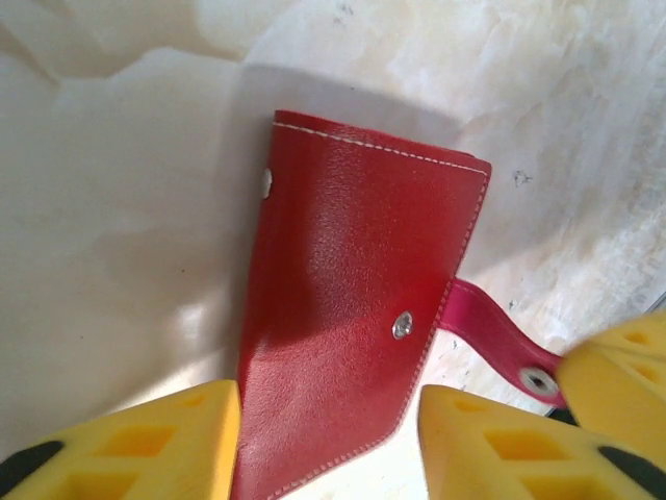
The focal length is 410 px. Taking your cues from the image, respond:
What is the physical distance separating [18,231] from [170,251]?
0.027 metres

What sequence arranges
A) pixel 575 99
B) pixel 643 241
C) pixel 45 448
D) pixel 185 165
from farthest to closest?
pixel 643 241, pixel 575 99, pixel 185 165, pixel 45 448

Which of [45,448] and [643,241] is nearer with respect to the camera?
[45,448]

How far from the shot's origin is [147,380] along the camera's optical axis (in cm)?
9.7

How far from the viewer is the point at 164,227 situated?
8.7cm

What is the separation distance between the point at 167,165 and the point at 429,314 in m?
0.090

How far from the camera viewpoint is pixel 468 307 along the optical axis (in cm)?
14.0

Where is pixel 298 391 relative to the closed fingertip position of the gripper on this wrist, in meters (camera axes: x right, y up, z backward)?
(-0.008, -0.002, -0.015)

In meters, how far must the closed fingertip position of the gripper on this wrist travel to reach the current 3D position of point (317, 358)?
0.016

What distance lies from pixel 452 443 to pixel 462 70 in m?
0.110

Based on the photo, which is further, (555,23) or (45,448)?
(555,23)

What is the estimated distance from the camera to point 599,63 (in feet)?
0.608

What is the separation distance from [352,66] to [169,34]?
0.046m

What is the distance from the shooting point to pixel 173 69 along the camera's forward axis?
0.256ft

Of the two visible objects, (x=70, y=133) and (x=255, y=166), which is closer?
(x=70, y=133)

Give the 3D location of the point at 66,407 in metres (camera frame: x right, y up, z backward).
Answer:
(-0.056, -0.033, -0.087)

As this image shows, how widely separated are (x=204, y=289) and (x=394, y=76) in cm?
7.6

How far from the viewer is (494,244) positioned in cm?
18.0

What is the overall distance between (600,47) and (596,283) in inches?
7.01

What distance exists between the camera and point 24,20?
63mm

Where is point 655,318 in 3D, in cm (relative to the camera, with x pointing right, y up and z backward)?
(9.6, -1.9, -11.8)

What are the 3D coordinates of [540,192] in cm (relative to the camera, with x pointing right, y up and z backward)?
(10.1, 2.9, -19.2)

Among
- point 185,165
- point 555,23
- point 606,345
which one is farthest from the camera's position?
point 555,23

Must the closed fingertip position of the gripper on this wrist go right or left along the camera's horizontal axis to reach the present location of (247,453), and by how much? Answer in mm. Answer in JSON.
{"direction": "left", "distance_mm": 21}

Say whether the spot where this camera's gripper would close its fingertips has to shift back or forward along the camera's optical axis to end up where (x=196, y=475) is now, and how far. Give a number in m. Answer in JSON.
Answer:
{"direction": "back", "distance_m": 0.028}

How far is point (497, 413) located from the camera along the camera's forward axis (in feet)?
0.247

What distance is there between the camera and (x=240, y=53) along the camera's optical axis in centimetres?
8.5
